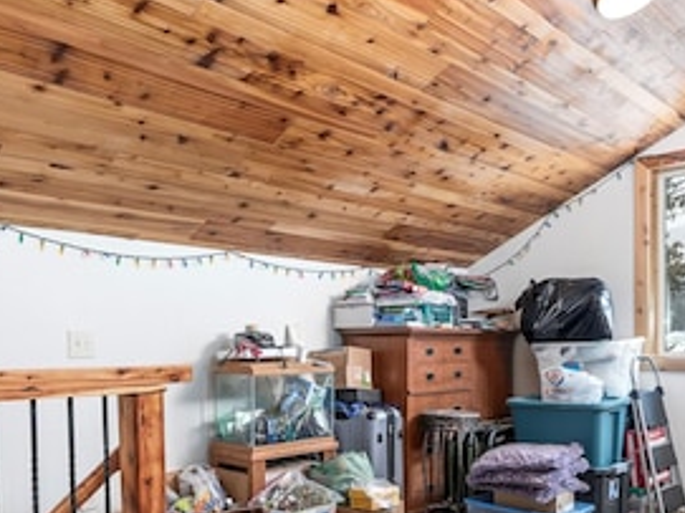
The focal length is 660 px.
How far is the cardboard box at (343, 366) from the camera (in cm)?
344.9
